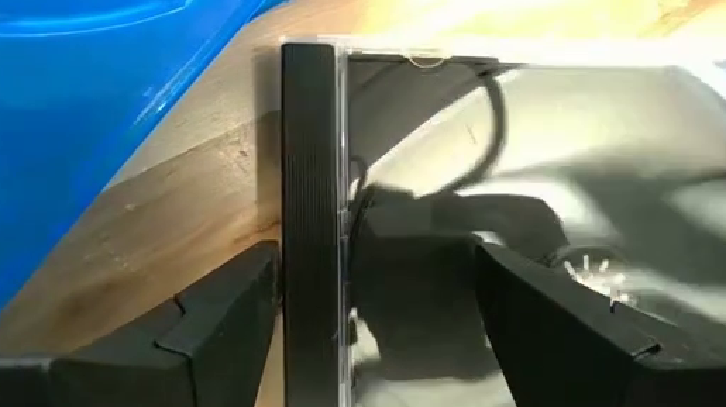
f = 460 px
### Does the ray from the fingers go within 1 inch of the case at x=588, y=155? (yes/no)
no

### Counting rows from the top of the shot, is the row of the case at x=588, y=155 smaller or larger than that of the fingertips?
smaller

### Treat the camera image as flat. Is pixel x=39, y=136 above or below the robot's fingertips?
above

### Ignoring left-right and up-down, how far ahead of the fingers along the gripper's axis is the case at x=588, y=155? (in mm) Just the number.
11

